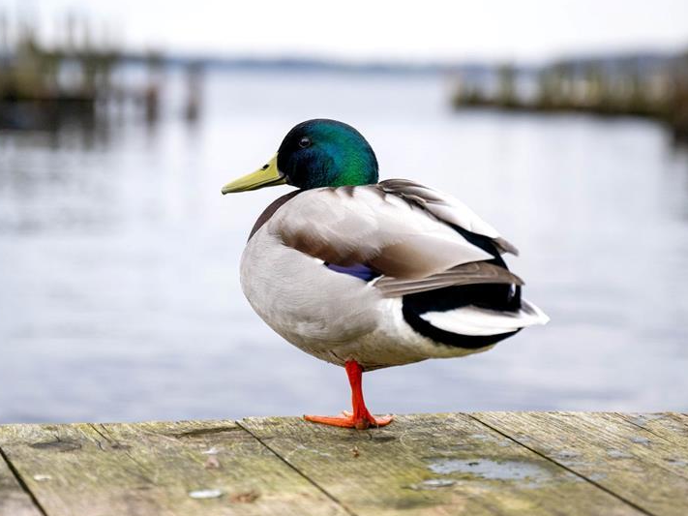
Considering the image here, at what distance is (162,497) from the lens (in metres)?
2.70

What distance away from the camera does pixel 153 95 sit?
4763 cm

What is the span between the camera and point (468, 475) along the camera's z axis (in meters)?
2.90

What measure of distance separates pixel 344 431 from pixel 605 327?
313 inches

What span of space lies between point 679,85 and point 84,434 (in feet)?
127

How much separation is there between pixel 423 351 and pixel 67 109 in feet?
146

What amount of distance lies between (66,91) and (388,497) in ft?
149

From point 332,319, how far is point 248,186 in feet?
1.65

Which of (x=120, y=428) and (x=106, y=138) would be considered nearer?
(x=120, y=428)

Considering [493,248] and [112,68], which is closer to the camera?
[493,248]

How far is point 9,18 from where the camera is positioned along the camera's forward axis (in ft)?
148

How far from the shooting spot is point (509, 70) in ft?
222

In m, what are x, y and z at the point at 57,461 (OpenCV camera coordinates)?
(-0.61, 0.43, 2.95)

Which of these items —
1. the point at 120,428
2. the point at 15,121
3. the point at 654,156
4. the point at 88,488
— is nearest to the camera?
the point at 88,488

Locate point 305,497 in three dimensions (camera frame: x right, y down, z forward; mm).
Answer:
(-76, 466, 2722)

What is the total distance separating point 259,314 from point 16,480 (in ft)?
2.39

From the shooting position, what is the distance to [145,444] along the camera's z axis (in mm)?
3112

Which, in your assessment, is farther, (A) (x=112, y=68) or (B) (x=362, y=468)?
(A) (x=112, y=68)

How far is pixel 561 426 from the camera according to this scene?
3.38m

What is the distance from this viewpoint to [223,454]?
9.95 feet

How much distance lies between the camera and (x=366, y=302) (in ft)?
9.77

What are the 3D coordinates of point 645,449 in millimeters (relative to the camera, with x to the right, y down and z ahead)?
(676, 429, 3154)

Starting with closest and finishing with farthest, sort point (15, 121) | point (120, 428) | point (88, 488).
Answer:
point (88, 488) → point (120, 428) → point (15, 121)
